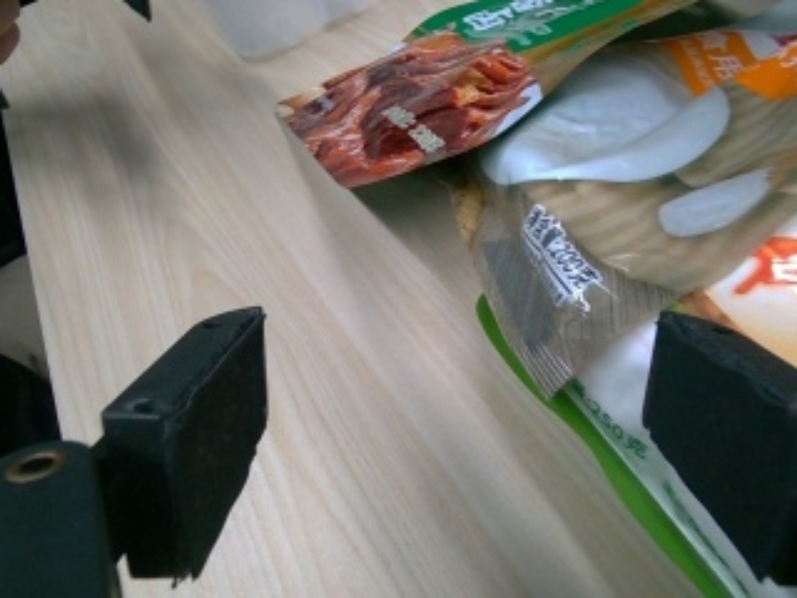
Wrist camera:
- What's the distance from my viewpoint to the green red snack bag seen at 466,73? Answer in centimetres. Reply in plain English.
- Depth: 22.2cm.
